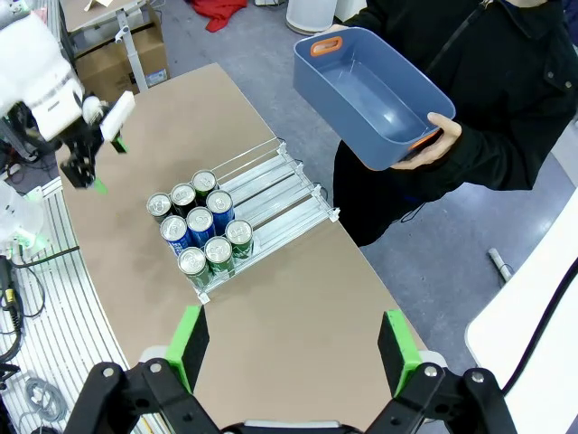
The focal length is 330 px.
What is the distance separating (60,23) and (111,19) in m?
0.498

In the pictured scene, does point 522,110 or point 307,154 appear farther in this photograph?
point 307,154

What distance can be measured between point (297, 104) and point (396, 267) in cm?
121.8

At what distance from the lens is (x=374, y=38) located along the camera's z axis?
1.849 ft

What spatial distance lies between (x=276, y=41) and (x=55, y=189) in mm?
2070

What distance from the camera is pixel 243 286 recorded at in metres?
0.706

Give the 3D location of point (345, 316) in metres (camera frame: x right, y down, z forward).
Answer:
(0.129, 0.199, 0.703)

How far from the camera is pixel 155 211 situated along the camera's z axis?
620mm

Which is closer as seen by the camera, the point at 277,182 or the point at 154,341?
the point at 154,341

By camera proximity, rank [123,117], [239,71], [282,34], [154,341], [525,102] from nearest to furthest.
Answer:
[123,117], [525,102], [154,341], [239,71], [282,34]

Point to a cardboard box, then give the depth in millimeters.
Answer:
[113, 59], 1607 millimeters

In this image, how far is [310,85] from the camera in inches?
21.81

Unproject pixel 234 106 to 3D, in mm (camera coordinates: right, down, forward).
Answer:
(-157, -352, 898)

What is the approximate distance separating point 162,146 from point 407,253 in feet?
4.786

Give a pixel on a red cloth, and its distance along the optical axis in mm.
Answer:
[218, 12], 2323 mm

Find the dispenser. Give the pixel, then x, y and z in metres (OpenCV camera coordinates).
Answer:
[272, 193], at (-0.039, -0.081, 0.795)

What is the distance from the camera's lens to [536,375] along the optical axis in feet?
2.230

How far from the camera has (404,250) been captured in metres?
1.790

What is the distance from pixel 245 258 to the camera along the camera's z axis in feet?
2.253

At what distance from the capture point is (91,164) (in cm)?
45.7
